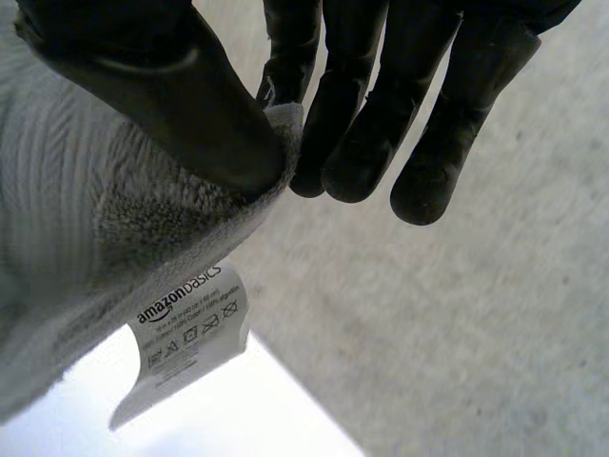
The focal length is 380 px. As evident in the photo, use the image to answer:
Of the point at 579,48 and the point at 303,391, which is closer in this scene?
the point at 579,48

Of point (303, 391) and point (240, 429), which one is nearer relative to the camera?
point (240, 429)

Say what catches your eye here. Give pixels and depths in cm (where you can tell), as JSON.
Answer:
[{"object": "grey wall", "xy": [457, 325], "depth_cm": 64.2}, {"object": "white care label", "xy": [186, 333]}]

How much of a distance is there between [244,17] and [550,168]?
0.63m

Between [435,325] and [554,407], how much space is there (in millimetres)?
219

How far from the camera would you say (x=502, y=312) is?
0.62m

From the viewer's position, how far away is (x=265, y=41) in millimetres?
739

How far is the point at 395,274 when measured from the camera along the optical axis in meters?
0.67

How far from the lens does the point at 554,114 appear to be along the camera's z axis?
0.59 meters

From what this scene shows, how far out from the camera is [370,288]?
27.01 inches

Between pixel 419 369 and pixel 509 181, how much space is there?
359 mm

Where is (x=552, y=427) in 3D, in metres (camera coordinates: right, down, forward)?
(0.407, 0.328, 0.601)

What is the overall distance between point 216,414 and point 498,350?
46.7 centimetres

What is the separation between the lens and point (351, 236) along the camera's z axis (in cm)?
69.5

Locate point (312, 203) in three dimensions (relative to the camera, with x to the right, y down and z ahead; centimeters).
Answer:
(2.2, -4.2, 71.8)

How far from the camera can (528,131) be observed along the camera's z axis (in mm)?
605

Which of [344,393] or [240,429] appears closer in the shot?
[240,429]

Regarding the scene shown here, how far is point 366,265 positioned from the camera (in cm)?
68.7
